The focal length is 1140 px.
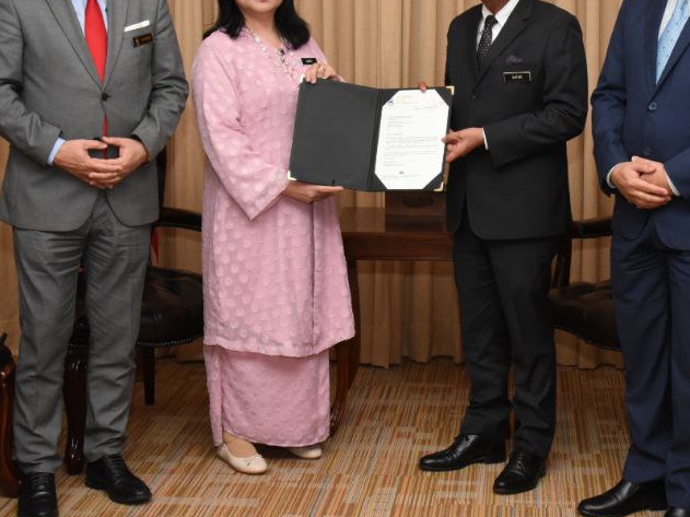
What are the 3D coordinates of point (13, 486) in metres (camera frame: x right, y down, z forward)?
(-1.02, 0.71, 3.72)

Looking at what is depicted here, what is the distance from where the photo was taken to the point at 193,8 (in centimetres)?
501

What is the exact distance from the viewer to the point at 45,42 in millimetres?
3366

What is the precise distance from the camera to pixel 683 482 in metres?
3.20

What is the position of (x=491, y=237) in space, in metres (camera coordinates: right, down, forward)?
(0.46, -0.06, 3.53)

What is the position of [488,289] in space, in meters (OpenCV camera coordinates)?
(0.47, 0.10, 3.71)

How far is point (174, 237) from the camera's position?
5.20 metres

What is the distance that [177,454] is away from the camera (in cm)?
410

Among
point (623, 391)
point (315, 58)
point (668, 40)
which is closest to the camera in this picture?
point (668, 40)

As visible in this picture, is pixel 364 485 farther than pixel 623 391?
No

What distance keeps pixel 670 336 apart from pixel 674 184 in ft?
1.59

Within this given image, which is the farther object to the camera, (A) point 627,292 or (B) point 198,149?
(B) point 198,149

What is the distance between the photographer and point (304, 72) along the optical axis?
12.1 feet

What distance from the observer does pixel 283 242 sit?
3.69m

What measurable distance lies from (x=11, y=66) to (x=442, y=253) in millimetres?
1650

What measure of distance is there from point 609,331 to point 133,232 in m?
1.56

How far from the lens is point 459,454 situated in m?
3.85

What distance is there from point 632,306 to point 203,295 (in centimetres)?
149

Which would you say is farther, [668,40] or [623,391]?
[623,391]

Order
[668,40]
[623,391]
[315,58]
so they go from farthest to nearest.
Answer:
[623,391] > [315,58] > [668,40]

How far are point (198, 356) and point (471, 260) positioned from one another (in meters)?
2.03

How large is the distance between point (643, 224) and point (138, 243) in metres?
1.53

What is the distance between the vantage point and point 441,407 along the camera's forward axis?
15.0 ft
